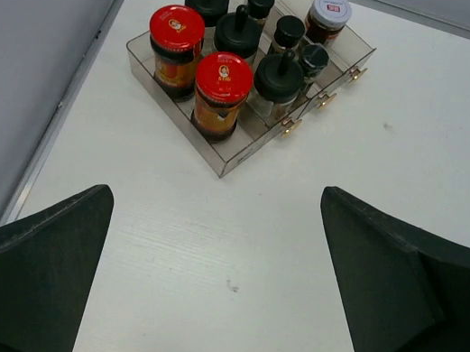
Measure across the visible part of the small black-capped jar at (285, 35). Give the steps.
Real size ≈ 3.6 cm
Edges: (274, 32), (299, 40)
Size in the image = √((299 − 274)² + (40 − 32)²) = 26 px
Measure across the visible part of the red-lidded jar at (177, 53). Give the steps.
Real size ≈ 5.4 cm
Edges: (154, 53), (199, 53)
Size in the image = 199 − 154 = 45 px
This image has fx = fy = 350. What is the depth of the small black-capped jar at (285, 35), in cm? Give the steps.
Depth = focal length × real size / size in the image = 350 × 3.6 / 26 = 48.5 cm
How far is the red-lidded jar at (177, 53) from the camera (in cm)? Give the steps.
Depth = focal length × real size / size in the image = 350 × 5.4 / 45 = 42.0 cm
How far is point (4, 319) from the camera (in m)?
0.08
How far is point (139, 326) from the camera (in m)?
0.41
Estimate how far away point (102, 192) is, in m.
0.14
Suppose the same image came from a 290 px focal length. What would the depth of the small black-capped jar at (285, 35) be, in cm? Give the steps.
Depth = focal length × real size / size in the image = 290 × 3.6 / 26 = 40.2 cm
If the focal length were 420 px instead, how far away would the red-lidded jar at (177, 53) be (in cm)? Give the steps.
Depth = focal length × real size / size in the image = 420 × 5.4 / 45 = 50.4 cm
